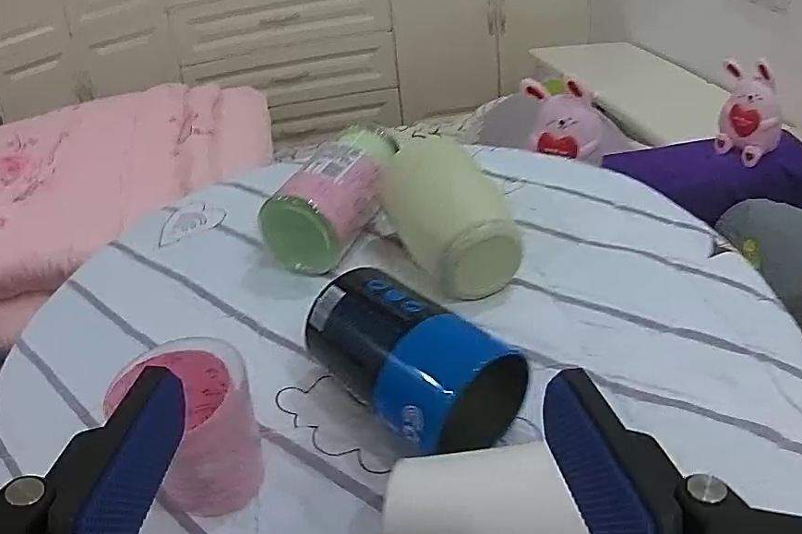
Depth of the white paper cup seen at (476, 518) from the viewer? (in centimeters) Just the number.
17.8
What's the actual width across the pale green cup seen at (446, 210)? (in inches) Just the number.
2.9
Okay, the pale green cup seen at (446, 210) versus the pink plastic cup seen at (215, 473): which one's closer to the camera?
pink plastic cup
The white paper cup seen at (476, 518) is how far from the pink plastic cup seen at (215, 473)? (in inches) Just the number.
4.6
